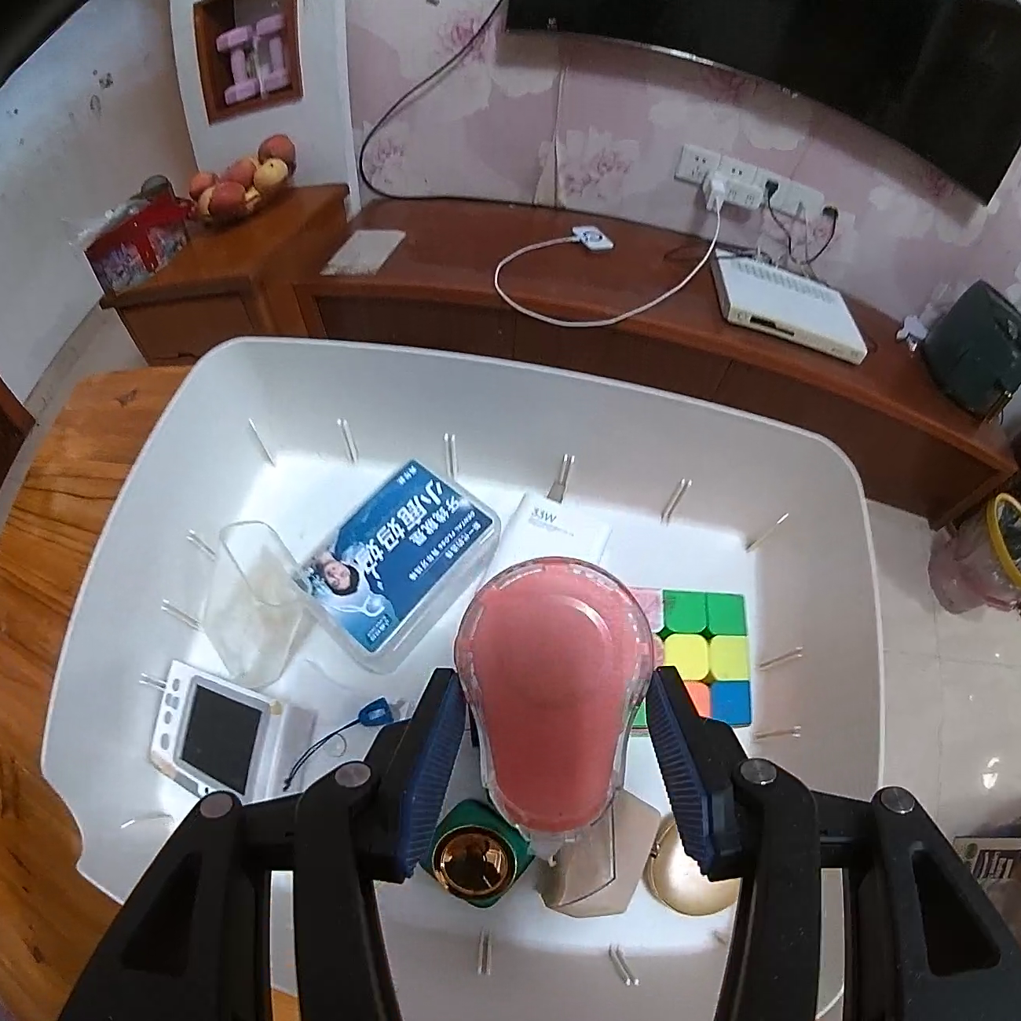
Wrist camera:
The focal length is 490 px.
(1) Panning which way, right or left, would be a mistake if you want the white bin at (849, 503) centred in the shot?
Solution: left
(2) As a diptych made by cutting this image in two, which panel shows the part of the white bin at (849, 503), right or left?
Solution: right
